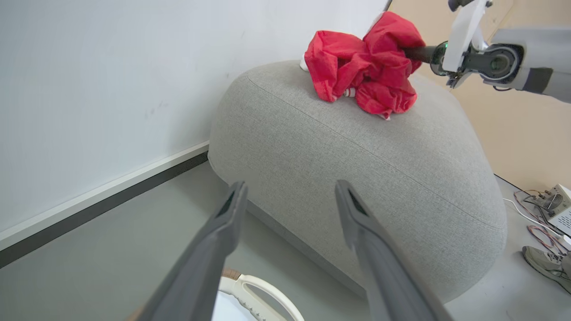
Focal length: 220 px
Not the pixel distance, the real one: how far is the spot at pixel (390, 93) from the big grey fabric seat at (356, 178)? My estimate is 159 mm.
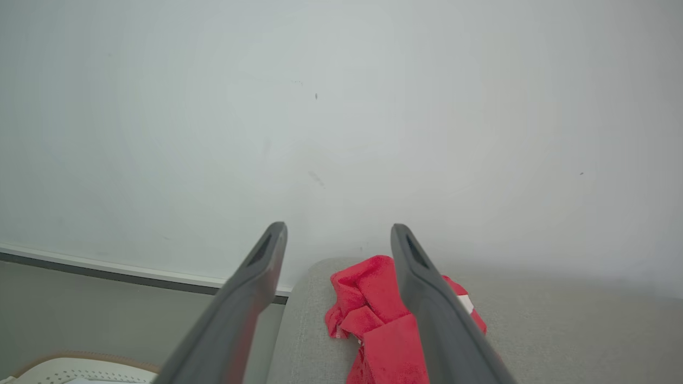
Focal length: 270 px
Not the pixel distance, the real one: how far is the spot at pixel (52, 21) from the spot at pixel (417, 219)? My estimate is 766 mm.
